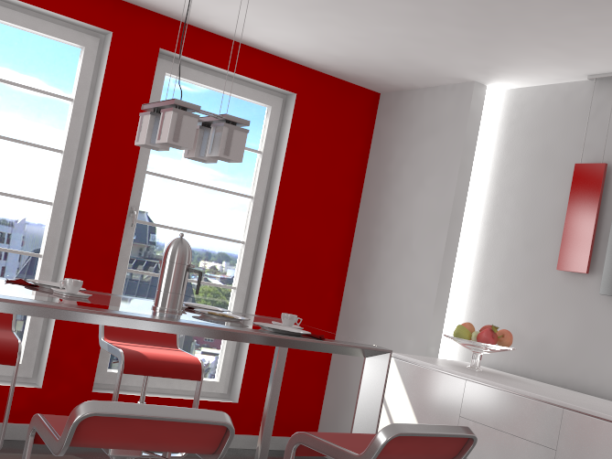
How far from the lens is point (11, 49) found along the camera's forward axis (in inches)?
181

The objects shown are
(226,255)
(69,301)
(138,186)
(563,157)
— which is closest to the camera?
(69,301)

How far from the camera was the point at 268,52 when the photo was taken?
5.33 m

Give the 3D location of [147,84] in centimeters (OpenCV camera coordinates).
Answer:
(-95, -87, 490)

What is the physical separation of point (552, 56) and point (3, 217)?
3.16m

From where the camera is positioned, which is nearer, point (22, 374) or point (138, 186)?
point (22, 374)

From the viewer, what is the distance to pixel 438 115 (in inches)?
208

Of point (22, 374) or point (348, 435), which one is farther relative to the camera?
point (22, 374)

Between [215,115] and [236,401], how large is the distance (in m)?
2.93

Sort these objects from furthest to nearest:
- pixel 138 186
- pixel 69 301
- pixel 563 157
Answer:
pixel 138 186, pixel 563 157, pixel 69 301

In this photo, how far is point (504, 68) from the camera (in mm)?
4683

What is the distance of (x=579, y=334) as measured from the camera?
433 centimetres

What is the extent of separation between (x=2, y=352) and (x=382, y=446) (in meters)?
1.74

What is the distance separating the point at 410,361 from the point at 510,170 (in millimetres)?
1398

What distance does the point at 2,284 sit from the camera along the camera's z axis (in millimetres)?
2719

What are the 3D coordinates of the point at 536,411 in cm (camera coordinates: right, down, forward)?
(104, 82, 363)

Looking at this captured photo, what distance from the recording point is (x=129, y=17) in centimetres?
482

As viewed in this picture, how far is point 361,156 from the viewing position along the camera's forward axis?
19.0ft

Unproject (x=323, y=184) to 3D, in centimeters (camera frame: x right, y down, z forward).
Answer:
(12, -31, 563)

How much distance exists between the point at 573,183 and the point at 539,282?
1.95ft

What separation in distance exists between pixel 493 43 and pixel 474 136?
2.95 feet

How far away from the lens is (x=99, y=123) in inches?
187
